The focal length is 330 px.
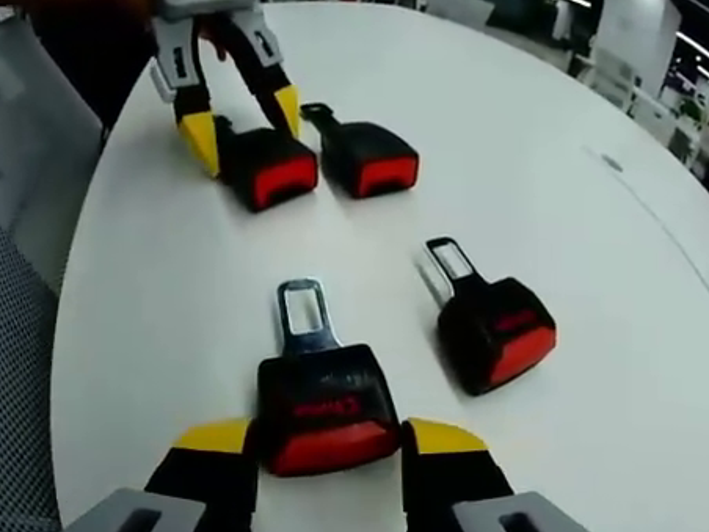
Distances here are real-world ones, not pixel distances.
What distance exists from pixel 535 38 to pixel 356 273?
19.577 feet

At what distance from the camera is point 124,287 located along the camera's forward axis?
16.0cm

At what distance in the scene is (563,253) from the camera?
0.222 metres

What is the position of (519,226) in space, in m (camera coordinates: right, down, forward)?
(0.128, -0.029, 0.234)

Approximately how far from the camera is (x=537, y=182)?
282 mm

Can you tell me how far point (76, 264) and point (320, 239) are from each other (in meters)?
0.166

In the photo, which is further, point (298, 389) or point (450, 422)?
point (450, 422)

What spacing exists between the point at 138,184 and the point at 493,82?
1.870ft

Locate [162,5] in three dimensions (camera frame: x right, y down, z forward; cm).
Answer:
(-12.4, -17.9, 14.6)

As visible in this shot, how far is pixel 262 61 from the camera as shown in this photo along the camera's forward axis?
0.217m

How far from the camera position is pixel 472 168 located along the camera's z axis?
10.88 inches

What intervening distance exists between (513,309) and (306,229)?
12.8cm

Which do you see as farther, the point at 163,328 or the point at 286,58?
the point at 286,58

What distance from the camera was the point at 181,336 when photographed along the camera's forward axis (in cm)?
14.8

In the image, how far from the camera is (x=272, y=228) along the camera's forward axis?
0.202m

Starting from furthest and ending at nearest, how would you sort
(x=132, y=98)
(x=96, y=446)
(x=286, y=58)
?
(x=286, y=58), (x=132, y=98), (x=96, y=446)

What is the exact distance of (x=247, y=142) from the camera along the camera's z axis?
21.3 cm

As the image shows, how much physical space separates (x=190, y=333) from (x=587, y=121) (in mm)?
706

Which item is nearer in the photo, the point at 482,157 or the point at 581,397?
the point at 581,397

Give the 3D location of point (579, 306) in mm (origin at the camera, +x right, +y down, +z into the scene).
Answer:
(155, 28, 190)

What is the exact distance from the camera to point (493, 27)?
3934mm

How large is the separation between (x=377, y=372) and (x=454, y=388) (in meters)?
0.054

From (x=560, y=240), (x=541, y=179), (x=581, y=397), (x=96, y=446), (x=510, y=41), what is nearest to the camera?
(x=96, y=446)
